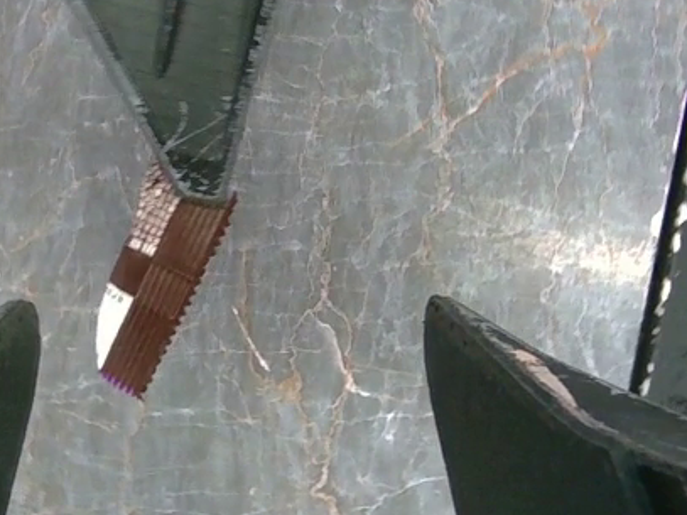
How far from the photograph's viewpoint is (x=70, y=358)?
0.346 meters

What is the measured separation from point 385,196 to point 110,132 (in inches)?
5.73

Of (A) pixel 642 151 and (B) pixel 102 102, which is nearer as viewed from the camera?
(A) pixel 642 151

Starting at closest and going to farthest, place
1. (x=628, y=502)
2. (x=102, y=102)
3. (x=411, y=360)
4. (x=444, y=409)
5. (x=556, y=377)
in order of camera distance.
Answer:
(x=628, y=502) < (x=556, y=377) < (x=444, y=409) < (x=411, y=360) < (x=102, y=102)

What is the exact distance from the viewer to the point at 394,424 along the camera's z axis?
0.326 m

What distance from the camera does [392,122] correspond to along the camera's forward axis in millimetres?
348

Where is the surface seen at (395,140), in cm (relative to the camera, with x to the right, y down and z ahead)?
(2.3, -5.5, 34.7)

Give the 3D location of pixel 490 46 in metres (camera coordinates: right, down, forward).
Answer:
(0.067, -0.099, 0.349)

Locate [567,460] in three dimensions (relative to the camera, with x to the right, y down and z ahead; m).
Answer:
(0.025, 0.023, 0.090)

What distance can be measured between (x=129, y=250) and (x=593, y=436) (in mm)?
139

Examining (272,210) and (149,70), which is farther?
(272,210)

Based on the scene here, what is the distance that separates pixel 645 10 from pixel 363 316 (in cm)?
18.7

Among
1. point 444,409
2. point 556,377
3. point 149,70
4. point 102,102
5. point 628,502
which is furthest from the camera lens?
point 102,102

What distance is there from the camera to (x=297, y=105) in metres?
0.355

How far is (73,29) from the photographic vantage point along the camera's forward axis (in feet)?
1.237

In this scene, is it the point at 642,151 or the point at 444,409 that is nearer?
the point at 444,409

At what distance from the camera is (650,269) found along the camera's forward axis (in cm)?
32.6

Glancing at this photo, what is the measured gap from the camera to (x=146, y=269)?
189 millimetres

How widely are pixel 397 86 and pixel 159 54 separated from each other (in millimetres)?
194

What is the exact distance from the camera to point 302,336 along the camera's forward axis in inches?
13.24

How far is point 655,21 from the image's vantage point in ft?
1.125

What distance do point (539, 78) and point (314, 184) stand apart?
11.3 cm

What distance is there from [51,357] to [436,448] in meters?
0.187
